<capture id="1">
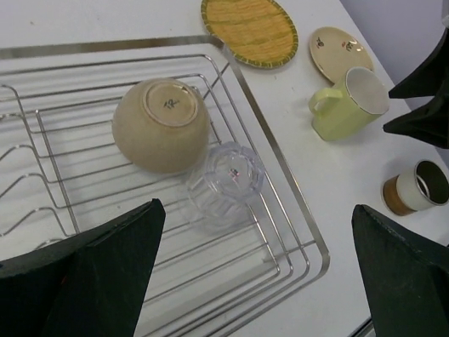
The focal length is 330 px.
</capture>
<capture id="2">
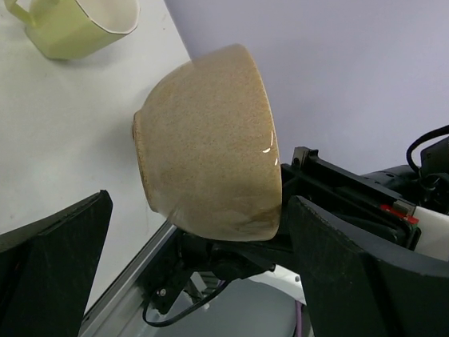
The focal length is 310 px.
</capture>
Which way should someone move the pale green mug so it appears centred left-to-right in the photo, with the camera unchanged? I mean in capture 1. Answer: Left.
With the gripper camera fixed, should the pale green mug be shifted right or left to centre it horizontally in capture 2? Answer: Right.
